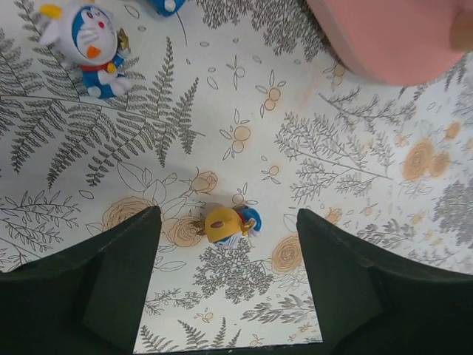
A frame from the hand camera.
Q1. How far do the arm's fingertips sit from the white horned toy figurine at (81,29)?
[A] 0.11 m
[B] 0.07 m
[C] 0.05 m
A1. A

Q2. Tell me whether the jaws would still fall short of the yellow-hooded Doraemon at (225,223) once pushed 0.01 m along their axis.
[A] No
[B] Yes
A2. B

